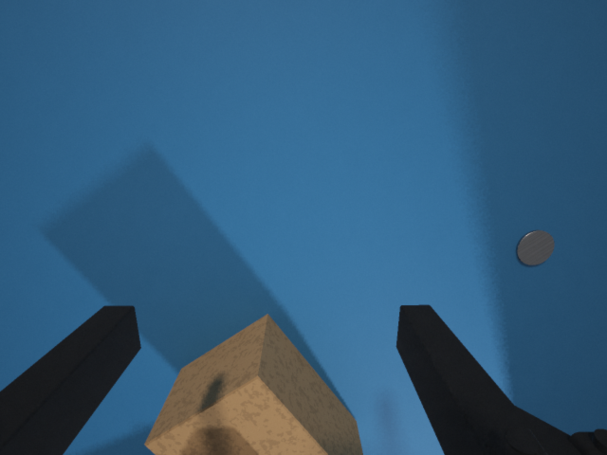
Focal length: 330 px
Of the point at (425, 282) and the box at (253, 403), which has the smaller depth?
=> the box at (253, 403)
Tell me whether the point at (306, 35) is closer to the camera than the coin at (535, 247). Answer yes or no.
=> yes
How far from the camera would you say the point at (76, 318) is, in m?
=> approx. 0.216 m
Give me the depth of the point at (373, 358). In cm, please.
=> approx. 23.0 cm
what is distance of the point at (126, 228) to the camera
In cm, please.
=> approx. 20.0 cm
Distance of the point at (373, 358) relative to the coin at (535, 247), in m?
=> approx. 0.128 m
